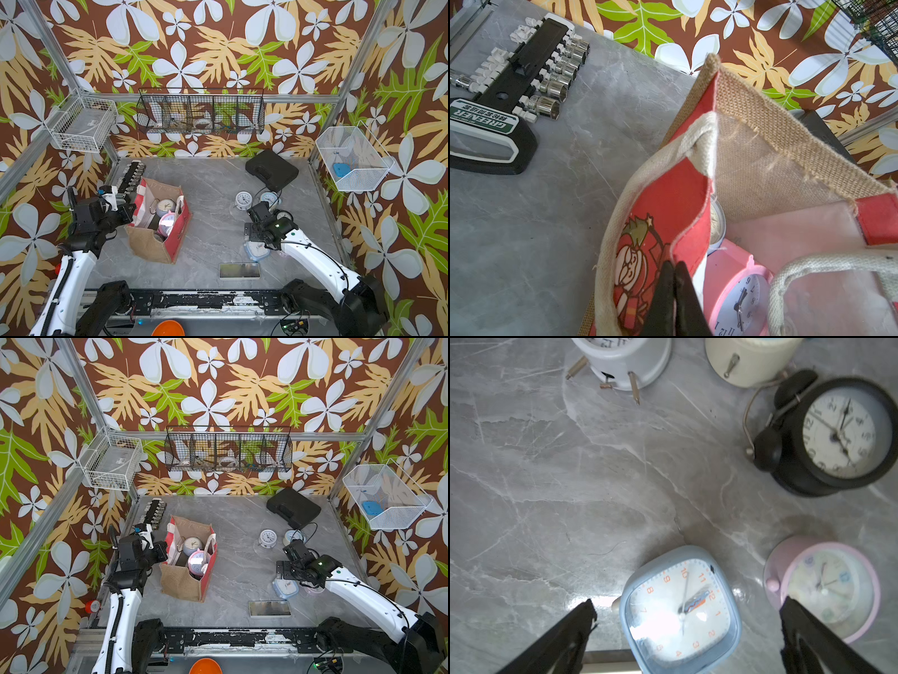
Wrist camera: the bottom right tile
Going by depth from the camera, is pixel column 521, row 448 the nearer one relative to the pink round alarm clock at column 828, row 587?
No
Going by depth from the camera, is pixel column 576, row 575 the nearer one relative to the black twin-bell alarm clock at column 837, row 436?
No
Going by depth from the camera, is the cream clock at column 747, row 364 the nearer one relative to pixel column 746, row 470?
Yes
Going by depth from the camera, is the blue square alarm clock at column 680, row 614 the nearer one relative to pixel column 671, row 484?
Yes
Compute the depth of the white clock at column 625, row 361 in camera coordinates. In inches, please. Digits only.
6.2
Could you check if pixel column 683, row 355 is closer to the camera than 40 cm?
Yes
